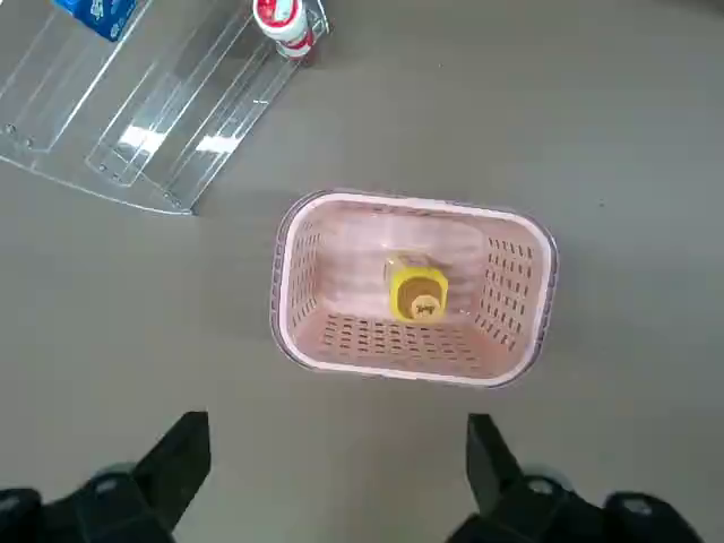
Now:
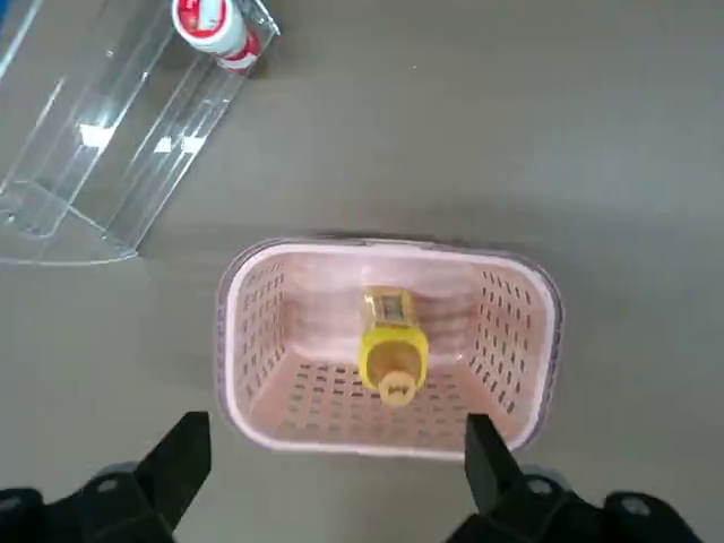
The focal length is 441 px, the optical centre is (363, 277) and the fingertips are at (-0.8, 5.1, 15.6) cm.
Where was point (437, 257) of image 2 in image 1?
[458, 211]
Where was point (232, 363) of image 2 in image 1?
[286, 292]
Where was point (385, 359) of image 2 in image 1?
[413, 290]
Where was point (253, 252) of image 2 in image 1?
[310, 199]
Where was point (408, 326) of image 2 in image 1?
[431, 269]
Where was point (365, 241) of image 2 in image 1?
[399, 196]
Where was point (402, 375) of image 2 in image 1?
[429, 298]
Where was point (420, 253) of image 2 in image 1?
[444, 207]
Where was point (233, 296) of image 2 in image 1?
[291, 235]
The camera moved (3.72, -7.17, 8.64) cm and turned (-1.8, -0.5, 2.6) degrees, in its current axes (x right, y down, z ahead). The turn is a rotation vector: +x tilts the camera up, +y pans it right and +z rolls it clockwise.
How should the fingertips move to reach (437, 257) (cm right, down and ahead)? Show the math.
Same point in image 1: (458, 211)
Lens distortion: small
Corrected for the turn = (458, 211) rotated by (1.8, 0.5, -2.6) degrees = (459, 192)
Parallax in y = 192 - 257 = -65 px
Pixels from centre = 192 - 277 = -85 px
Depth = (focal length · move down - pixels from centre · move ahead) / parallax = (441 · (-7.17) - (-85) · 8.64) / (-65) = (-3161.97 - (-734.4)) / (-65) = -2427.57 / (-65) = 37.3 cm
Right of the camera = (x - centre x) · depth / focal length = (437 - 363) · 37.3 / 441 = 6.3 cm
Down from the camera = (y - centre y) · depth / focal length = (257 - 277) · 37.3 / 441 = -1.7 cm
From the fingertips = (right, down, depth) - fingertips = (6.3, -1.7, 37.3) - (-0.8, 5.1, 15.6) = (7.1, -6.8, 21.7) cm
Would the fingertips close on that exact spot? no
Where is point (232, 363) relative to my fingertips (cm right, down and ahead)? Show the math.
Same point in image 1: (286, 292)
Lens distortion: small
Corrected for the turn = (286, 292) rotated by (1.8, 0.5, -2.6) degrees = (290, 282)
Parallax in y = 282 - 363 = -81 px
Pixels from centre = 282 - 277 = 5 px
Depth = (focal length · move down - pixels from centre · move ahead) / parallax = (441 · (-7.17) - 5 · 8.64) / (-81) = (-3161.97 - 43.2) / (-81) = -3205.17 / (-81) = 39.6 cm
Right of the camera = (x - centre x) · depth / focal length = (232 - 363) · 39.6 / 441 = -11.8 cm
Down from the camera = (y - centre y) · depth / focal length = (363 - 277) · 39.6 / 441 = 7.7 cm
From the fingertips = (right, down, depth) - fingertips = (-11.8, 7.7, 39.6) - (-0.8, 5.1, 15.6) = (-11.0, 2.6, 24.0) cm
Would the fingertips close on that exact spot? no
